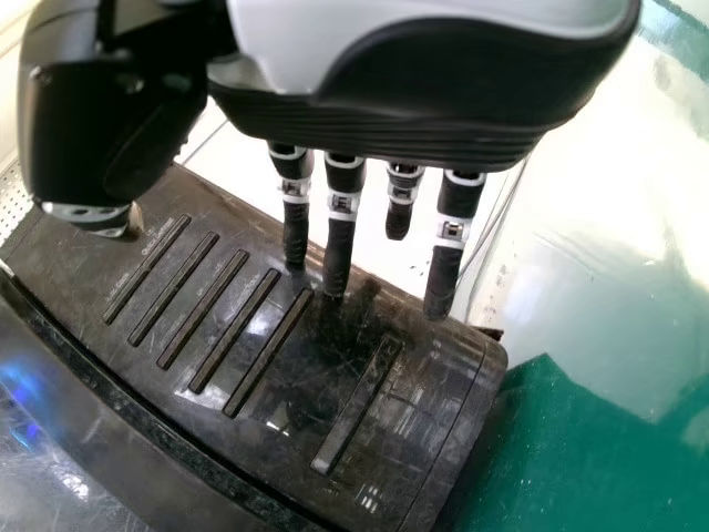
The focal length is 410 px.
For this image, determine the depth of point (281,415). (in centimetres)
15 cm

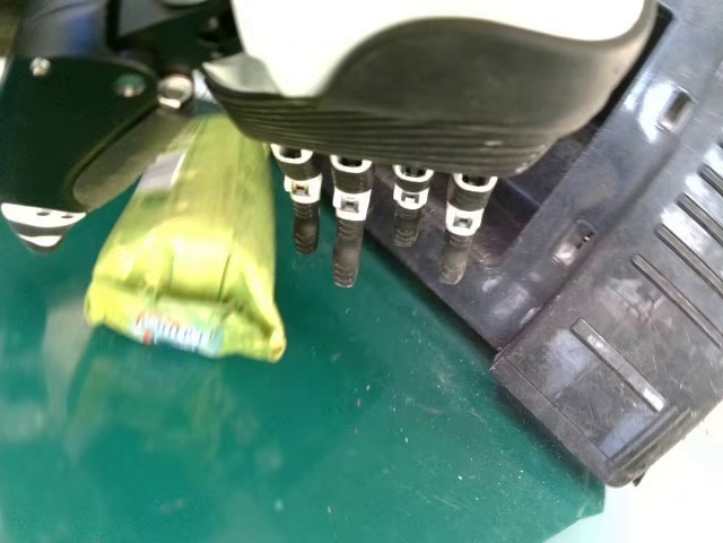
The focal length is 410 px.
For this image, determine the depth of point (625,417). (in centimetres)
16 cm

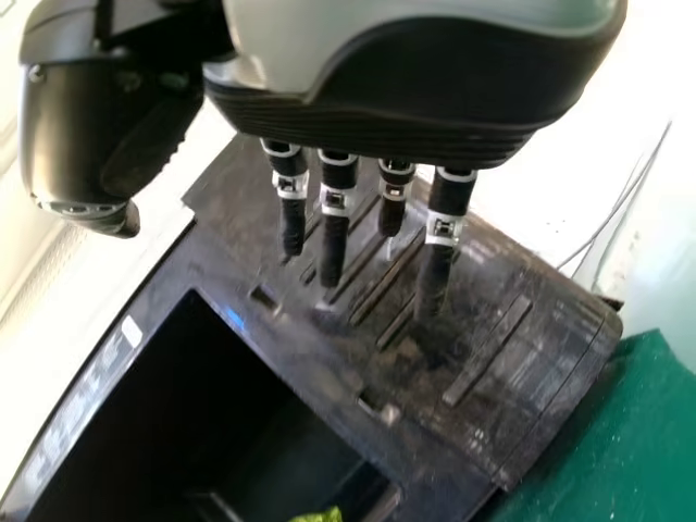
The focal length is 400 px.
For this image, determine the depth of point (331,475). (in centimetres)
44 cm

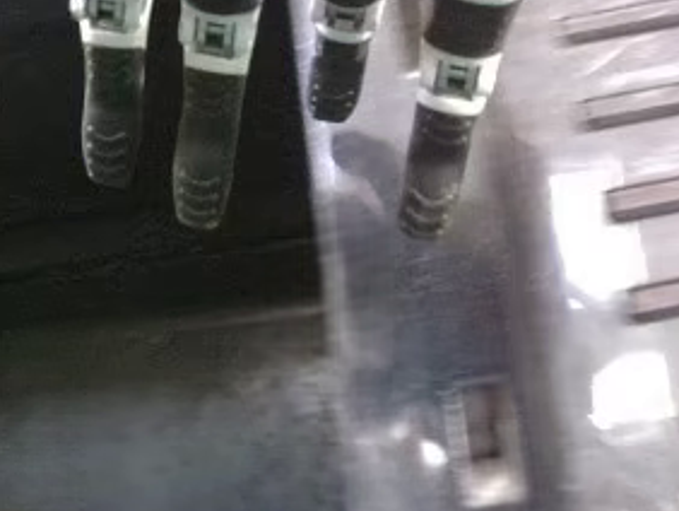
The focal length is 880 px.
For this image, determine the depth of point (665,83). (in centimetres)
14 cm

